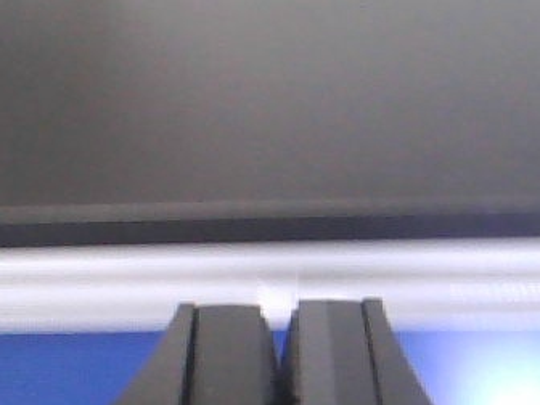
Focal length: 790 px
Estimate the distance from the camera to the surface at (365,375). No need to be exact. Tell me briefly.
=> The surface at (365,375) sits about 10 cm away.
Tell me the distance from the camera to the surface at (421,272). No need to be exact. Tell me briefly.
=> Roughly 37 cm from the viewpoint.
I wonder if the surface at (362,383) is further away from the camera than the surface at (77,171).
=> Nope.
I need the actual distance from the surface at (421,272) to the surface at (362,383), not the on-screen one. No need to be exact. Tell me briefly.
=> Approximately 28 cm.
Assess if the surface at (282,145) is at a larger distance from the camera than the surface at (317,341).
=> Yep.
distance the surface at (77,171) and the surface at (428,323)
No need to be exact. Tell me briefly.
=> Looks like 19 cm.
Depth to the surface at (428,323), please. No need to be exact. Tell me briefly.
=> 40 cm.
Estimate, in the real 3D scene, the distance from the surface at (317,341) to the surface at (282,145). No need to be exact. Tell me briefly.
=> About 28 cm, straight-line.
